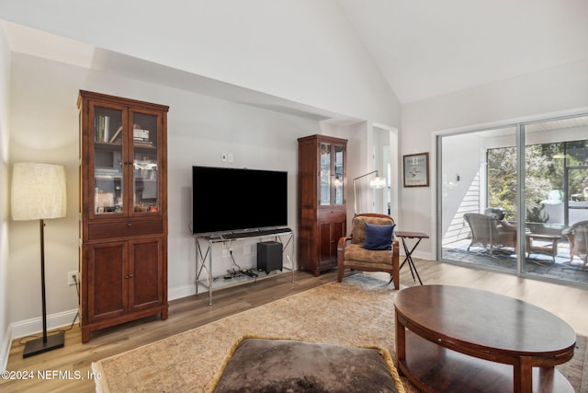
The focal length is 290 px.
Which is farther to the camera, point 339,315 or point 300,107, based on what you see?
point 300,107

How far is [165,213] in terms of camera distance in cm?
282

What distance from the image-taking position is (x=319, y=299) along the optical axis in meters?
3.27

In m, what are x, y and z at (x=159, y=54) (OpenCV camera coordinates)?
(-1.23, -1.29, 2.62)

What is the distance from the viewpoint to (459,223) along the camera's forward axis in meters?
4.97

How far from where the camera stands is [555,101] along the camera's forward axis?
3.85 meters

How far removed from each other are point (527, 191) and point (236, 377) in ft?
15.8

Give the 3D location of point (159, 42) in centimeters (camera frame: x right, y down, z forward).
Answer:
(-122, -139, 260)

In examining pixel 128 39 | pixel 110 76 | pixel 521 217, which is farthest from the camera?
pixel 521 217

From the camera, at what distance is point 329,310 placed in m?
2.98

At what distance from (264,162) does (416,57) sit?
2.96 m

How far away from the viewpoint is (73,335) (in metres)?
2.54

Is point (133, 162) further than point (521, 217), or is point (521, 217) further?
point (521, 217)

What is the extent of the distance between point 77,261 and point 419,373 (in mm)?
3078

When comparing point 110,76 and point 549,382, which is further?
point 110,76

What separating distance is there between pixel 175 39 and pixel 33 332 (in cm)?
296

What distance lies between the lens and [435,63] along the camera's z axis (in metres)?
4.52

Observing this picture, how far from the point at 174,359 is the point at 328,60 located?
392 centimetres

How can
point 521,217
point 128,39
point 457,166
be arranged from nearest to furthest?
point 128,39
point 521,217
point 457,166

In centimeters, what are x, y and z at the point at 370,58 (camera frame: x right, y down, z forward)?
(130, -233, 486)

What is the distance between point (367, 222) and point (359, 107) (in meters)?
1.86

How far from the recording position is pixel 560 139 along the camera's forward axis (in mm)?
3924

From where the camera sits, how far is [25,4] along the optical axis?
207 centimetres
